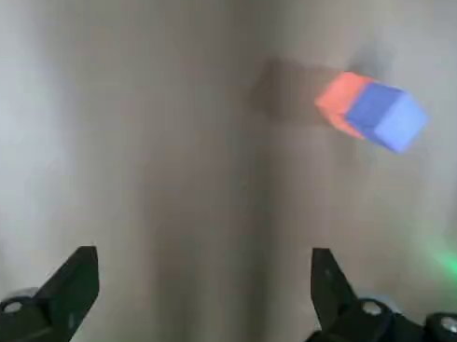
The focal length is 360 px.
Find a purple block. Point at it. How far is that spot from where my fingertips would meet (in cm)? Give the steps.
Where the fingertips would meet: at (207, 252), depth ~ 15.6 cm
Purple block: at (385, 114), depth ~ 42.1 cm
Forward = object depth - fingertip depth = 42.1 - 15.6 = 26.5 cm
Right of the fingertips ~ 19.4 cm
Down from the fingertips ~ -7.6 cm
Straight-line distance = sqrt(forward**2 + right**2 + down**2) = sqrt(26.5**2 + 19.4**2 + (-7.6)**2) = 33.7 cm
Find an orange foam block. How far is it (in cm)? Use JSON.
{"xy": [335, 102], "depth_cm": 49.9}
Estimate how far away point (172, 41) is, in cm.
41.3
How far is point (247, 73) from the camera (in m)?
0.463
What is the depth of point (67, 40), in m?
0.372
